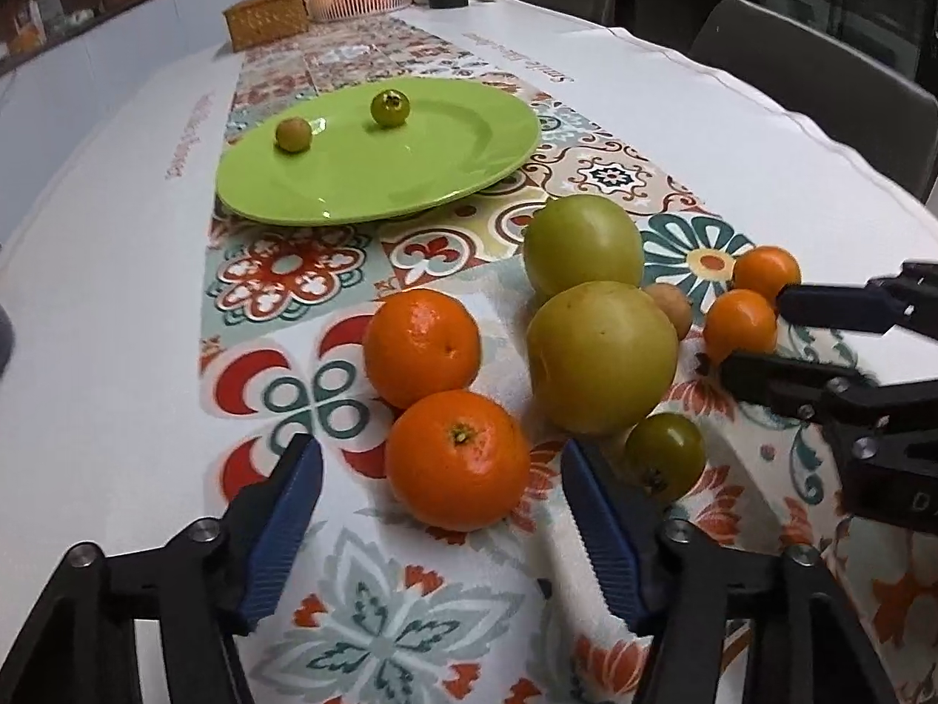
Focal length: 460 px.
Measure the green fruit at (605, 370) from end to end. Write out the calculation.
Actual size ≈ 4.6 cm
Endpoints: (594, 281), (613, 433)
Size in pixels = sqrt((613 - 594)^2 + (433 - 281)^2) = 153 px
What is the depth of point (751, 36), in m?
0.395
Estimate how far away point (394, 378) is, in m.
0.138
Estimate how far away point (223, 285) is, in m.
0.220
